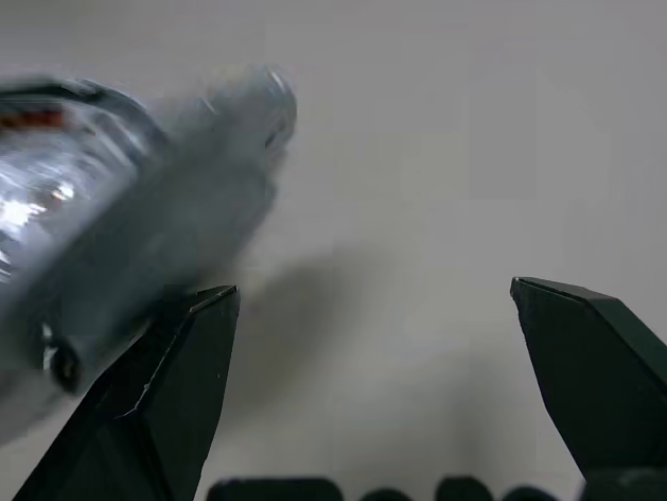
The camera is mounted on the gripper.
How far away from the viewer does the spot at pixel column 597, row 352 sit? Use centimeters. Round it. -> 7 cm.
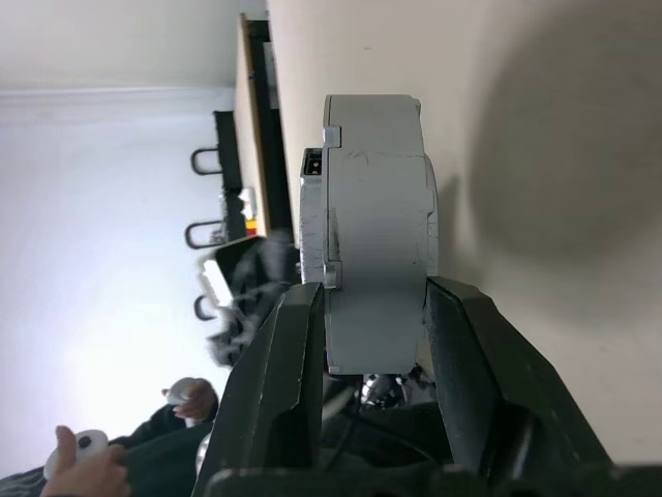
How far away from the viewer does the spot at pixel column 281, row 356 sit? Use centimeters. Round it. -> 7 cm.
